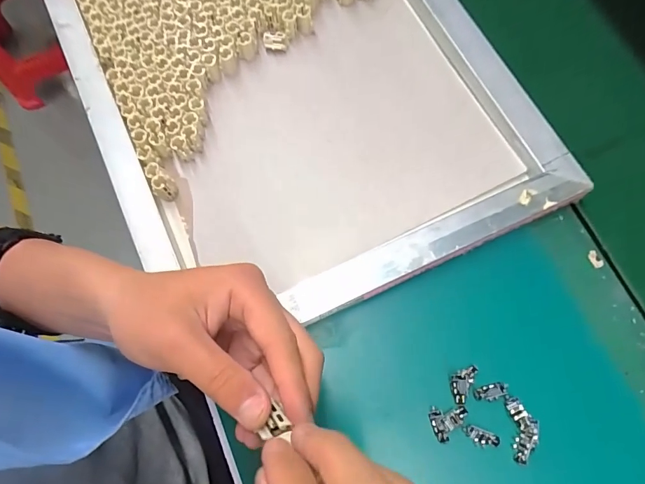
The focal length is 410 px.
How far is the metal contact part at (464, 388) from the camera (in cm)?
31.7
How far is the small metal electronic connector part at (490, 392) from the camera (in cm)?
31.6
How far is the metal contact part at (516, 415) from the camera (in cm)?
31.0
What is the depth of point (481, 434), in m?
0.306
